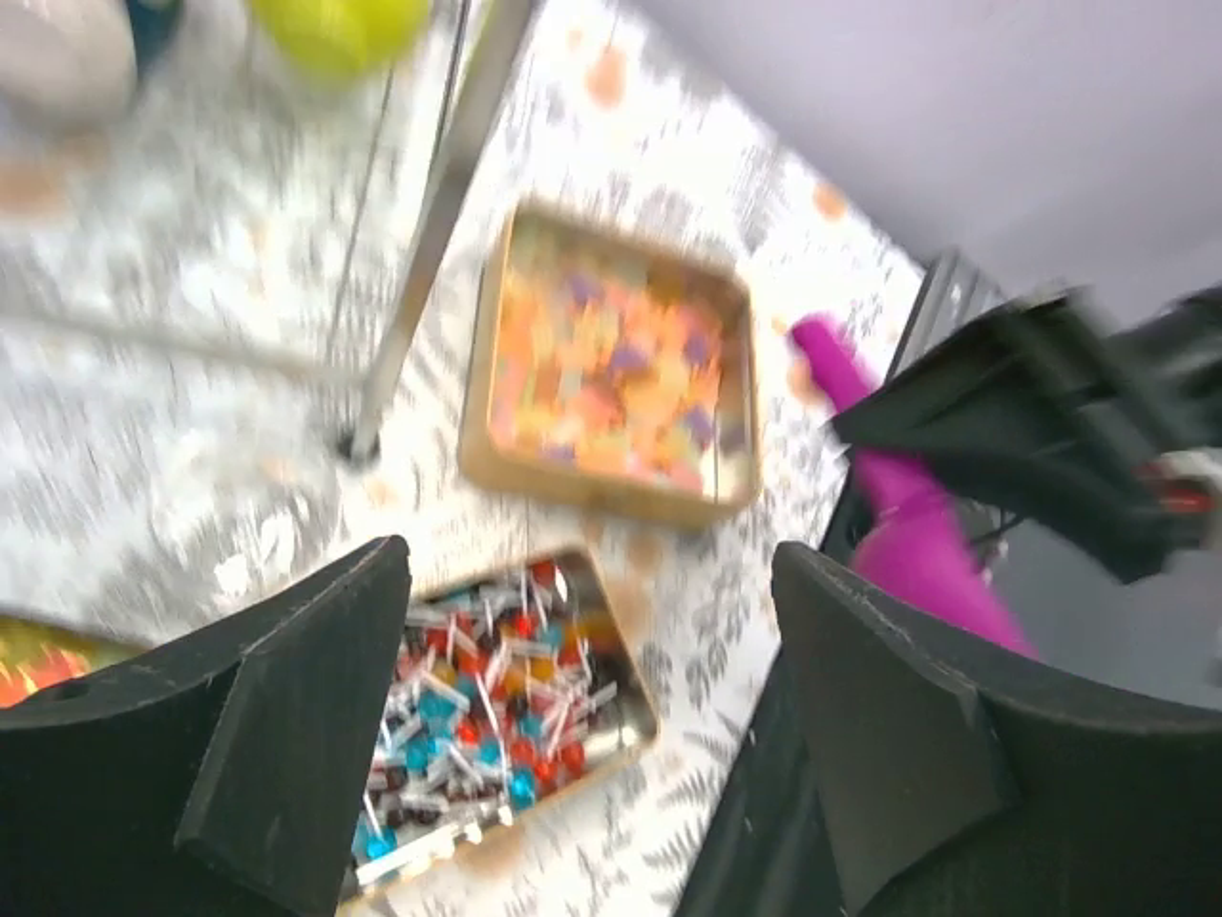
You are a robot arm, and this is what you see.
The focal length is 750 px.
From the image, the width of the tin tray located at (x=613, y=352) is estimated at 19.4 cm.
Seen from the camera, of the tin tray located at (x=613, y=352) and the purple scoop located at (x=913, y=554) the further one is the tin tray.
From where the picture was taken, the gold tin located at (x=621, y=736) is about 42.5 cm away.
